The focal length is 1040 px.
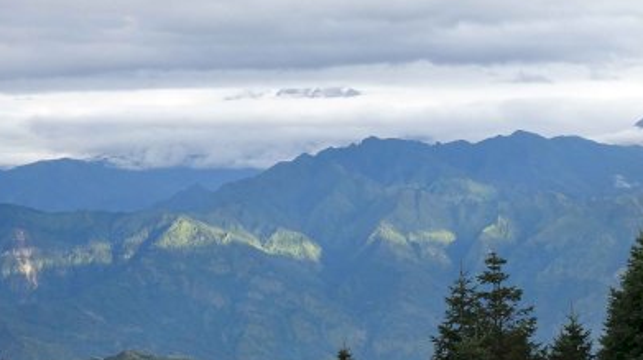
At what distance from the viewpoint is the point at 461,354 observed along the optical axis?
58877mm

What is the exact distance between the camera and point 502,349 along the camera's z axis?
70296mm

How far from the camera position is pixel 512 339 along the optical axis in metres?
71.9

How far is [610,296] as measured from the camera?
6518 cm
